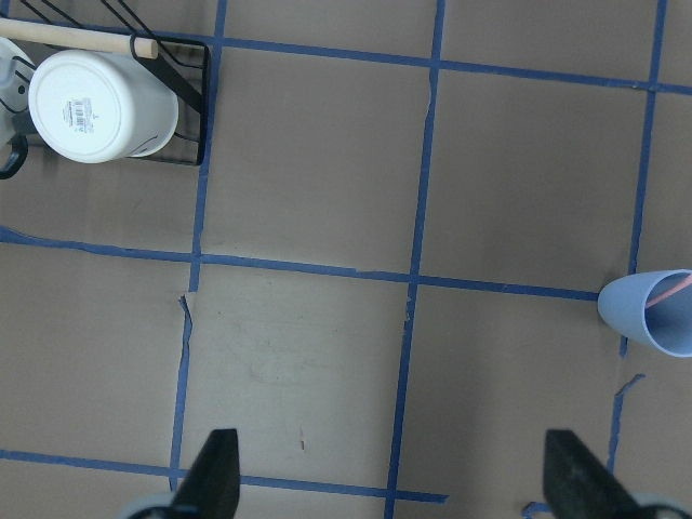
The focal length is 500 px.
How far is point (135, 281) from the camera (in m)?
0.554
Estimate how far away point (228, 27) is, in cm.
55.4
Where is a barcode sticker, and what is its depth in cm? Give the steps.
Position in the image: (78, 114)
Edge pixels: (78, 100), (78, 132)
Size in the image = 132 − 100 = 32 px
Physical size ≈ 2.5 cm
Distance = focal length × physical size / size in the image = 500 × 2.5 / 32 = 39.1 cm
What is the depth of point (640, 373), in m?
0.559
